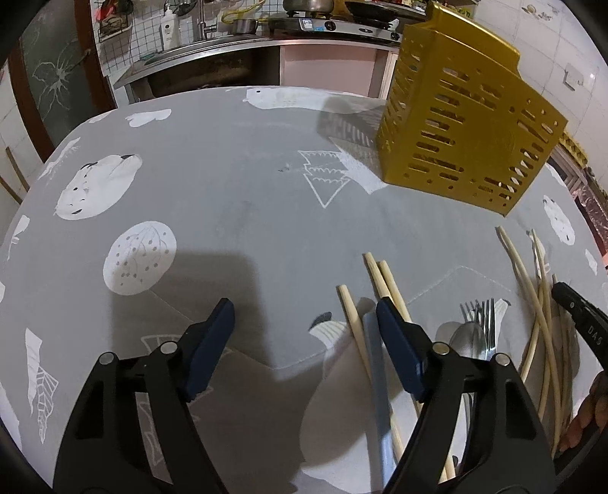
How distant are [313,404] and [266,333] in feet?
0.144

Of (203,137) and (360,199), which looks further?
(203,137)

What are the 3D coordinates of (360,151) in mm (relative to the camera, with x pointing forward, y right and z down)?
(199, 51, -83)

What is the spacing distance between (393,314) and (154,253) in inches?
5.60

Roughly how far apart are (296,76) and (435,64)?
0.938 metres

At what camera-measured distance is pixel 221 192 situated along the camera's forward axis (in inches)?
6.31

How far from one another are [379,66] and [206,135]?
3.901 ft

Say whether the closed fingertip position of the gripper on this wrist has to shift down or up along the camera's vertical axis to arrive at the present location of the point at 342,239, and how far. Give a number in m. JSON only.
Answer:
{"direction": "up", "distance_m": 0.036}

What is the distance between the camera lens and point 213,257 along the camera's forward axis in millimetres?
133

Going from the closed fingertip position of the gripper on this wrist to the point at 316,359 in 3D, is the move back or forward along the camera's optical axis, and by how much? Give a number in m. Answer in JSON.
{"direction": "back", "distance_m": 0.024}

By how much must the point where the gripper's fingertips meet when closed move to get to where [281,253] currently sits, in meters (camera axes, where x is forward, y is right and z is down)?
(0.007, -0.013, -0.028)

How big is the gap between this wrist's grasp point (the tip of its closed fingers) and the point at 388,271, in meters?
0.054

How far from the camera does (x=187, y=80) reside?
0.647 metres

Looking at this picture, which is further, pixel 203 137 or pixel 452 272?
pixel 203 137

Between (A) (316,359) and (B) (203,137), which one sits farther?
(B) (203,137)

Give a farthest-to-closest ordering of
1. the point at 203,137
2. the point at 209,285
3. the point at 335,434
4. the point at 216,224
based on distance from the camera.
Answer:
the point at 203,137
the point at 216,224
the point at 209,285
the point at 335,434

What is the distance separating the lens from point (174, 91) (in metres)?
0.660

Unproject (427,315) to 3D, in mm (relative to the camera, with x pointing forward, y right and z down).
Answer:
(120, 73, 44)

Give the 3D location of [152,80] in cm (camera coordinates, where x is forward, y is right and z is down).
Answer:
(58.6, -57.1, -60.9)

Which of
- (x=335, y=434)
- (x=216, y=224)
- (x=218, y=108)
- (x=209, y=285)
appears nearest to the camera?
(x=335, y=434)

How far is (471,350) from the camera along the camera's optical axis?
0.106m

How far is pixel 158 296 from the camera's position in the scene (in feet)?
0.381

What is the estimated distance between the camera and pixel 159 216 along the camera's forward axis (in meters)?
0.146

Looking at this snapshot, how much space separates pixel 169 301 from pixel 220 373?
0.165ft

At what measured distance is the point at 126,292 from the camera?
114mm

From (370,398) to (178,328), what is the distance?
4.20 inches

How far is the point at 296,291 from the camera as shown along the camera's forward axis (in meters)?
0.126
